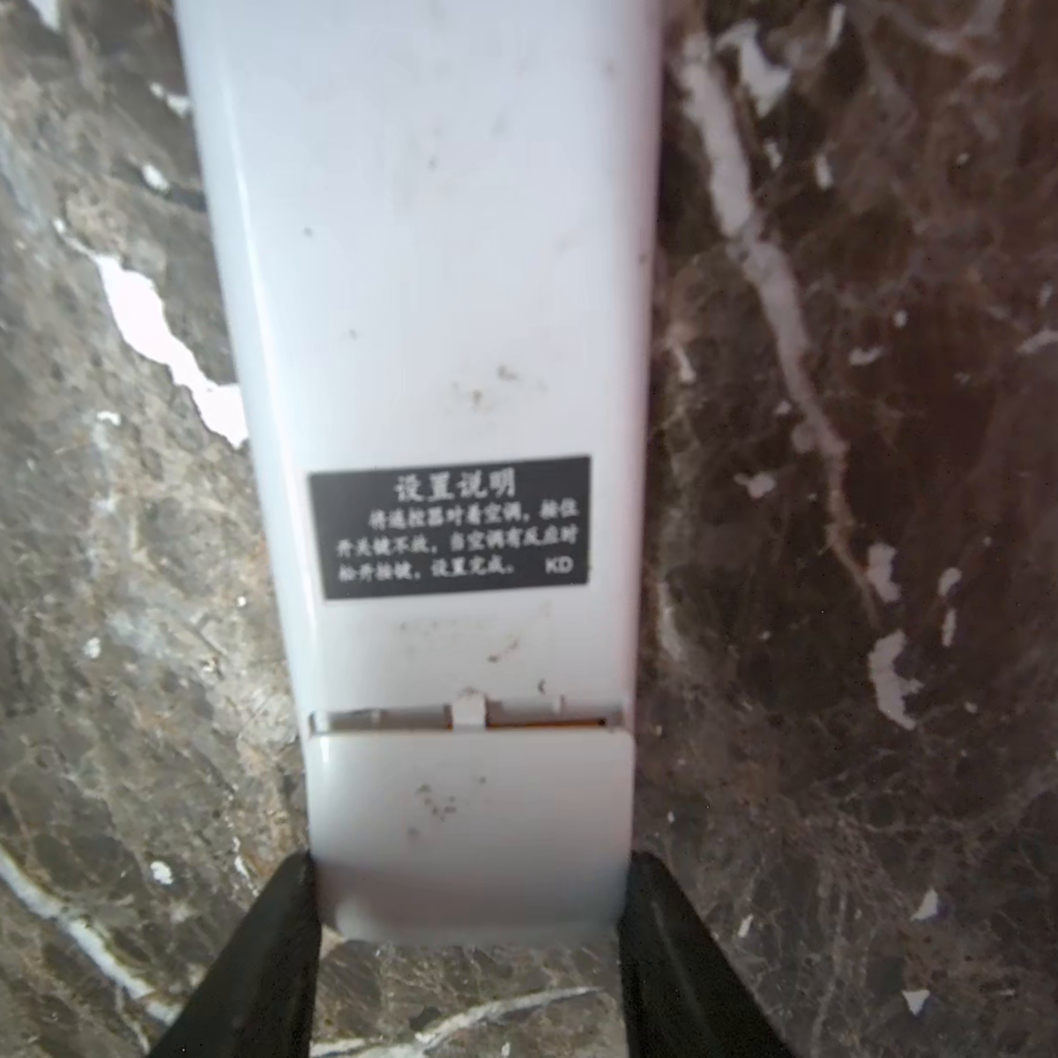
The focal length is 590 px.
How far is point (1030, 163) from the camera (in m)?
0.084
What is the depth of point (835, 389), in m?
0.094
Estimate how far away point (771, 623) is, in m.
0.107
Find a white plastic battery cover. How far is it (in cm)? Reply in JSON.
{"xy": [431, 141], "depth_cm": 6.5}
